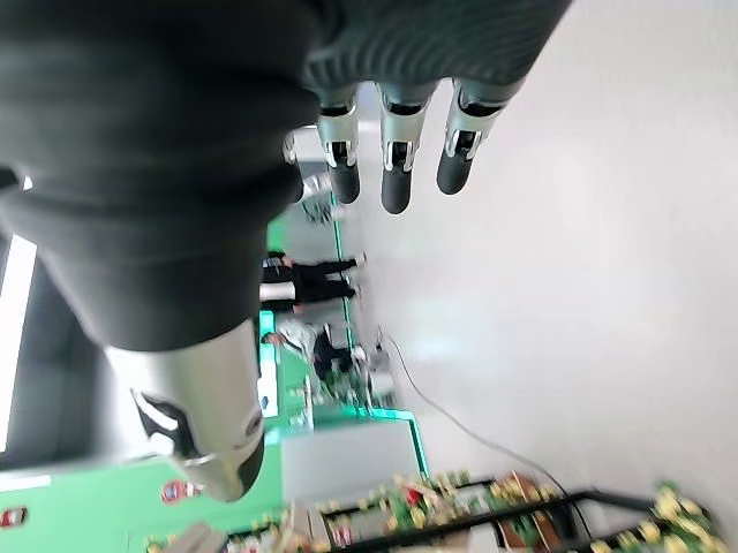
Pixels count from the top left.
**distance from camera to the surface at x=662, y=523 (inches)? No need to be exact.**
26 in.

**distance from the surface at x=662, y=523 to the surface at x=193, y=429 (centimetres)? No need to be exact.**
92 cm.

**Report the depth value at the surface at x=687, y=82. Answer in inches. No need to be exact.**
26 in.

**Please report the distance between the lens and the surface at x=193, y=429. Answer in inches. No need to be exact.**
4 in.

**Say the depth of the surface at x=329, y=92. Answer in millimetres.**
110 mm.

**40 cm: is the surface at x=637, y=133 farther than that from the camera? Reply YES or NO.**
YES.

